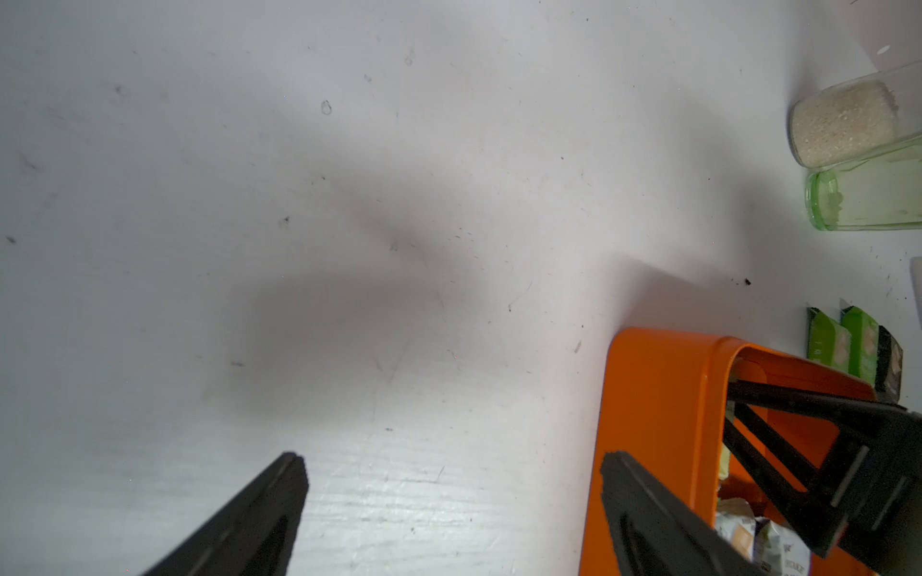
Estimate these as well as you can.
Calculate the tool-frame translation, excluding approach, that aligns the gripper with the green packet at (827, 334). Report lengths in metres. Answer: Right 0.338 metres and down 0.084 metres
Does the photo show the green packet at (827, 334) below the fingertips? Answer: No
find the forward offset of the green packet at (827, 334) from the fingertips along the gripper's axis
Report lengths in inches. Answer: 7.0 inches
